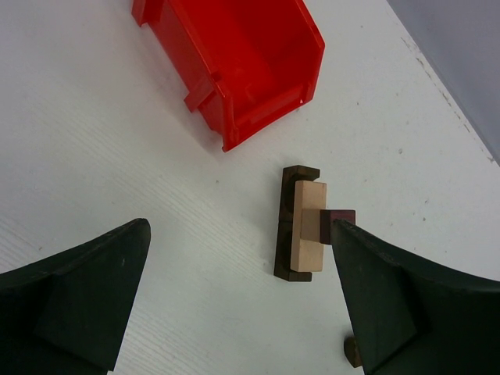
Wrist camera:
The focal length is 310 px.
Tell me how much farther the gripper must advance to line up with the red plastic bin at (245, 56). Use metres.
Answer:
0.251 m
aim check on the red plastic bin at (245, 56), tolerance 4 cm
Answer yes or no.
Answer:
yes
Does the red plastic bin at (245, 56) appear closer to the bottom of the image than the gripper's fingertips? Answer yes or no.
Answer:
no
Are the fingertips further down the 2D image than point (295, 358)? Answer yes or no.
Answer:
no
